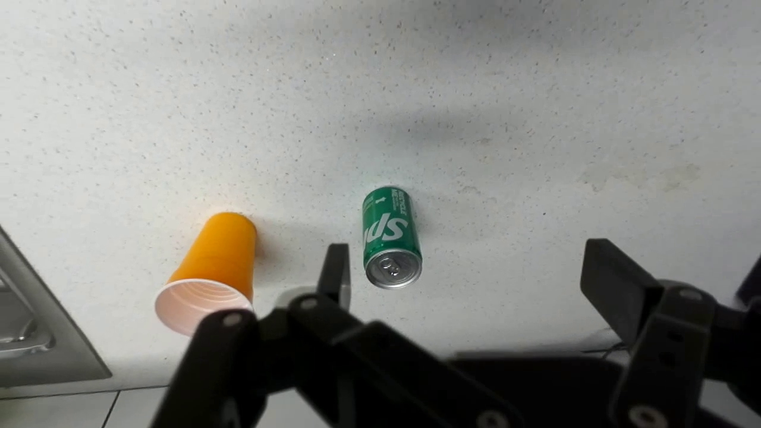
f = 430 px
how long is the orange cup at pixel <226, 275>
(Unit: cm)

about 13.0 centimeters

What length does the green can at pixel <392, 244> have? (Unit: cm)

about 10.9 centimeters

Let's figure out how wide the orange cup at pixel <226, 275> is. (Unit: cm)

about 7.9 centimeters

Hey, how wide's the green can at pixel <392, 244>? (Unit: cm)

about 5.3 centimeters

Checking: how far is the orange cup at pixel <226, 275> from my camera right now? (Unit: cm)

about 39.8 centimeters

